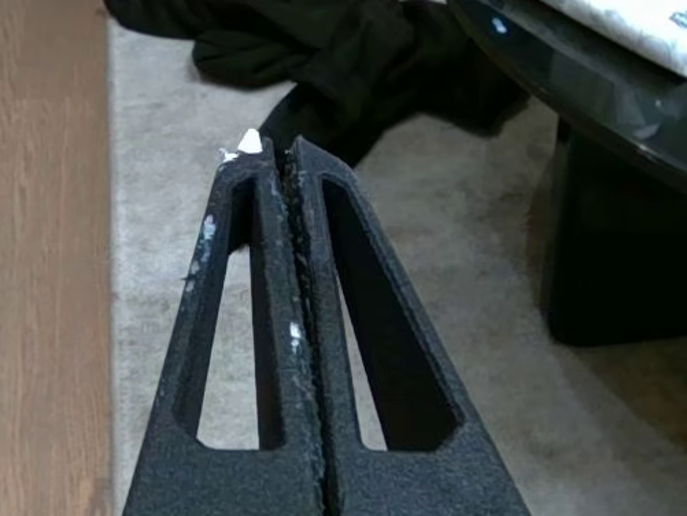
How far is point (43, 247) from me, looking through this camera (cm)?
approximately 106.7 cm
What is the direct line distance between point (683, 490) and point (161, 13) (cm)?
approximately 105.6 cm
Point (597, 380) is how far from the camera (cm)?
approximately 99.4 cm
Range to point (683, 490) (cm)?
approximately 90.3 cm
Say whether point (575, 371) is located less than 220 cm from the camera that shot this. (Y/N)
Y
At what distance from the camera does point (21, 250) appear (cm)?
approximately 105.9 cm
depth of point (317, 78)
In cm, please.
approximately 124.9 cm
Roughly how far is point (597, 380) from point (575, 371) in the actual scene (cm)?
approximately 2.3 cm
